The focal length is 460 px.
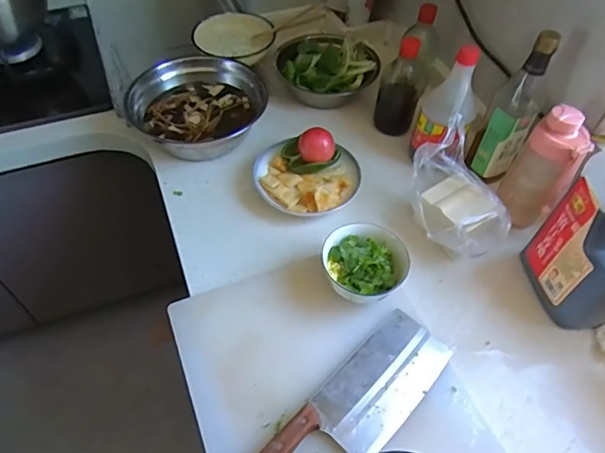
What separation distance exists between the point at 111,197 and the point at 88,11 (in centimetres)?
48.0

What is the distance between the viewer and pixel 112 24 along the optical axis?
115.0cm

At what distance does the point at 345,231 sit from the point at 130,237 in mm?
950

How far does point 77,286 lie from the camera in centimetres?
143.2

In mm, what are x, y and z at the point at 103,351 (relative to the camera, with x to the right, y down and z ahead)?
(-622, 391, 1412)

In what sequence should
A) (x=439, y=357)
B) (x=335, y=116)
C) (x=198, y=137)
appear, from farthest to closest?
(x=335, y=116) > (x=198, y=137) > (x=439, y=357)

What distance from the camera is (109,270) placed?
1.43m

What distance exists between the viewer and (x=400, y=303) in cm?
64.8

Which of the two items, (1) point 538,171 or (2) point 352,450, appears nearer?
(2) point 352,450

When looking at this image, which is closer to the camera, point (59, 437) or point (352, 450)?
point (352, 450)

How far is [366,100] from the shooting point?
0.94 metres

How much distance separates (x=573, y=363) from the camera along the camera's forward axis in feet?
2.08

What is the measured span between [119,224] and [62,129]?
0.48 metres

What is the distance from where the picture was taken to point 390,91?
837mm

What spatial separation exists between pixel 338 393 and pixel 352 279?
0.15 meters

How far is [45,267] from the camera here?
4.352 ft

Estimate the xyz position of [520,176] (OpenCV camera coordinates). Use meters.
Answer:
(0.322, -0.074, 0.701)

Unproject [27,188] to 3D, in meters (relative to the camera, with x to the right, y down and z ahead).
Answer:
(-0.645, -0.088, 1.053)

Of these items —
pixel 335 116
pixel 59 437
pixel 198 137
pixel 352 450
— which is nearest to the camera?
pixel 352 450

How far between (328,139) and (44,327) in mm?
1188

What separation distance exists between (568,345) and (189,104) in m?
0.73

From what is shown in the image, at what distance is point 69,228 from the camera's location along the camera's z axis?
128.3 centimetres

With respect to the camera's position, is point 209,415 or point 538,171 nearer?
point 209,415
